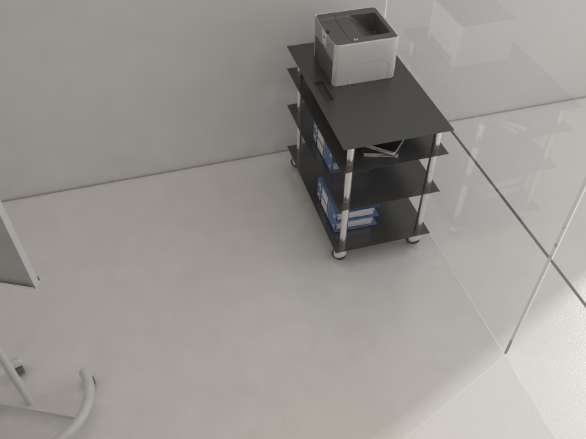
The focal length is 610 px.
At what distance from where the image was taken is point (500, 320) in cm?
304

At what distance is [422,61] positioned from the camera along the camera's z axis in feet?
10.9

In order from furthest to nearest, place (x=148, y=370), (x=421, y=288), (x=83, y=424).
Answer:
(x=421, y=288)
(x=148, y=370)
(x=83, y=424)

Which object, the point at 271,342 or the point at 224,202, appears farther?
the point at 224,202

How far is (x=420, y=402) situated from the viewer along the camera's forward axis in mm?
2880

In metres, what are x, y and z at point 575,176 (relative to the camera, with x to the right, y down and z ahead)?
(1.05, -0.16, 2.29)

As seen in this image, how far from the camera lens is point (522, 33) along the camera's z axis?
95.9 inches

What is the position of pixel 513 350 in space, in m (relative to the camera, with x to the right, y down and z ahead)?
(1.08, 0.64, 2.96)

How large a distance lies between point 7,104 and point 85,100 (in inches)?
16.4

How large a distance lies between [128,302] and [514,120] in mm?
2136

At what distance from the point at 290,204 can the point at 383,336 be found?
3.61 ft

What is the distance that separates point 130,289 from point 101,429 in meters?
0.82

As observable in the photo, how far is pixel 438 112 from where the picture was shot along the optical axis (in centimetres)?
307

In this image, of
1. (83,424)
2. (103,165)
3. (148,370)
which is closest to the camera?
(83,424)

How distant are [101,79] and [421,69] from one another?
178 centimetres

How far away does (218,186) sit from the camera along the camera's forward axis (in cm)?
396

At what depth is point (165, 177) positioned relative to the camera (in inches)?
158

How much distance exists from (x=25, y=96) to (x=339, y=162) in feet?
5.91

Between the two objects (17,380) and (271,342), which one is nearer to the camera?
(17,380)

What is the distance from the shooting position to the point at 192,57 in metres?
3.54

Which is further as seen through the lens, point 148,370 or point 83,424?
point 148,370

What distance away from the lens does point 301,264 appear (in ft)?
11.4

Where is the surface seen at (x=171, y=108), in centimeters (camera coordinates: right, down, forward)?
(-74, -67, 374)
